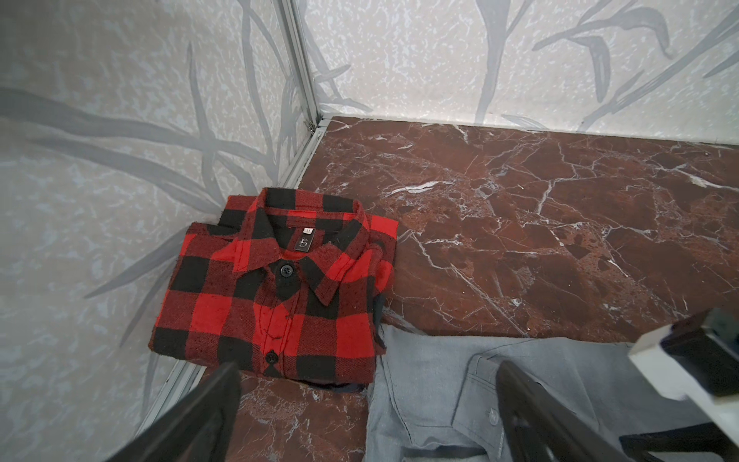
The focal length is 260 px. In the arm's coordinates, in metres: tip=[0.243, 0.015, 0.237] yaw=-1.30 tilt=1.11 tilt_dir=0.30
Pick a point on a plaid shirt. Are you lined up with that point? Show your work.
Plaid shirt: at (268, 307)
Going straight down, the gripper lands at: (380, 418)
Error right in the picture ≈ -0.107 m
Error up in the picture ≈ 0.085 m
Picture right, in the arm's axes = (cos(yaw), sin(yaw)) = (cos(-1.30), sin(-1.30)) = (0.267, -0.964)
Picture up, in the arm's axes = (-sin(yaw), cos(yaw)) = (0.964, 0.267)
Move = error right × picture right + error up × picture up = -0.107 × (0.267, -0.964) + 0.085 × (0.964, 0.267) = (0.053, 0.126) m
New position = tip + move = (0.243, 0.015) + (0.053, 0.126) = (0.296, 0.141) m
Length of the move = √(0.053² + 0.126²) = 0.137 m
Lined up (within 0.02 m)? 0.137 ≥ 0.02, so no
